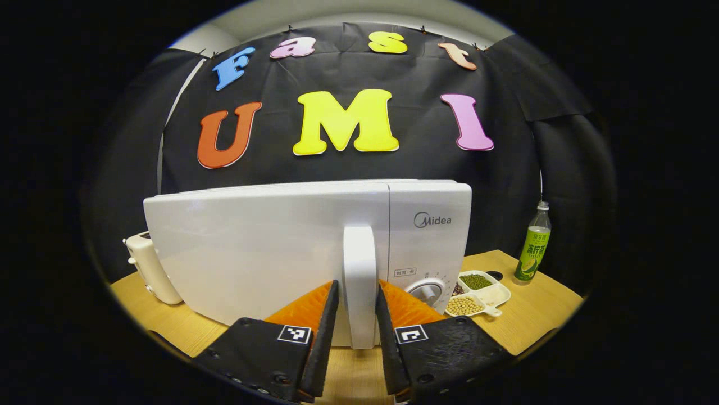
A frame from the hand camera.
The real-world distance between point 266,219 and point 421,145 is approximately 0.52 m.
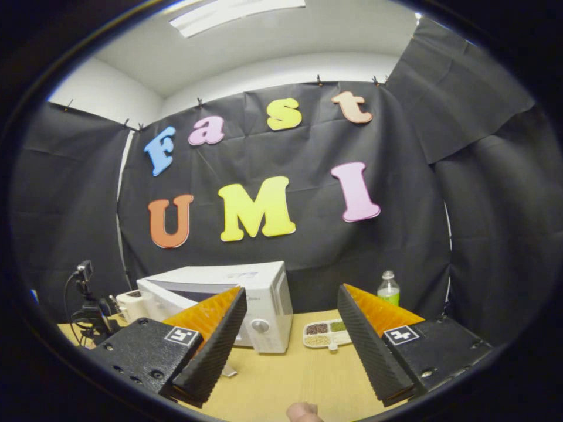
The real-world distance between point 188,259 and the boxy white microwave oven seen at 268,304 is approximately 0.64 m.
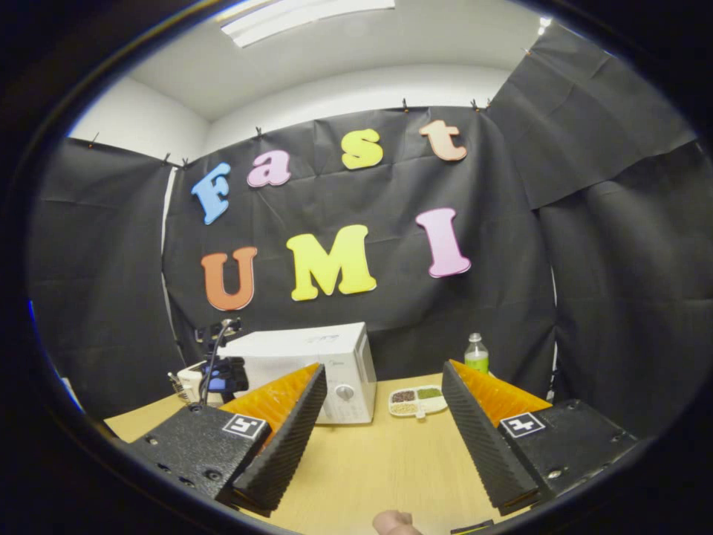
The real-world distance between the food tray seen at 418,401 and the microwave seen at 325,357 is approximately 0.32 m.
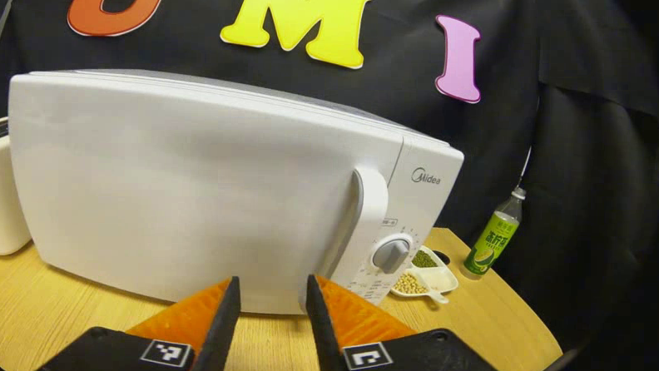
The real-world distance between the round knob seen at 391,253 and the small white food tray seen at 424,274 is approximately 0.22 m.
